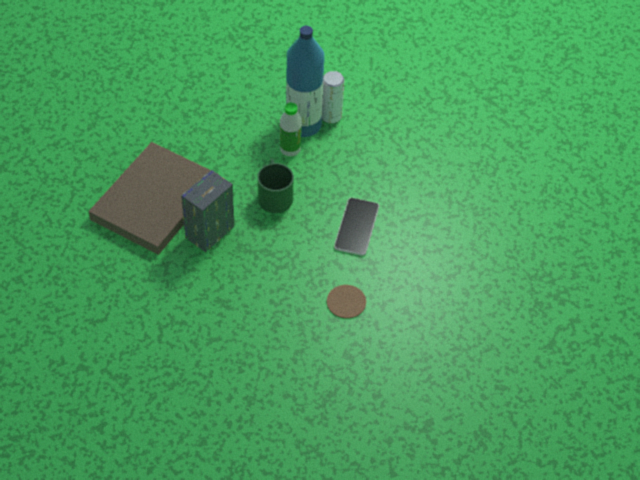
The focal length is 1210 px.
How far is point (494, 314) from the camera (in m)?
2.640
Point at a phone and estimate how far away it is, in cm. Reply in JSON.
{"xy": [356, 226], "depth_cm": 276.4}
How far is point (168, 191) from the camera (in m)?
2.777
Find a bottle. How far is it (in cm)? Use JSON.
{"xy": [290, 130], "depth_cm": 282.3}
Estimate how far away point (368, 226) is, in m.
2.765
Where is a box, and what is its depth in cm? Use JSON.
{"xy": [208, 210], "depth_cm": 261.6}
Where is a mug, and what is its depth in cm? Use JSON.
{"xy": [275, 187], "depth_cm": 283.2}
